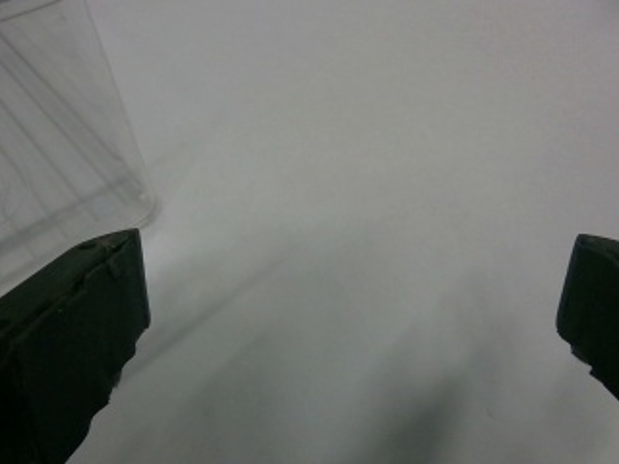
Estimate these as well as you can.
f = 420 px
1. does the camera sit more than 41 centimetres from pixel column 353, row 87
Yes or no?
No
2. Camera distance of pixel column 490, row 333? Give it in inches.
The depth of pixel column 490, row 333 is 5.0 inches.
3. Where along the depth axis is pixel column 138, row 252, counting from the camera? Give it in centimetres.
Pixel column 138, row 252 has a depth from the camera of 8.8 centimetres.
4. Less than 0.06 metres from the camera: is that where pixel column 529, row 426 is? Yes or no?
No
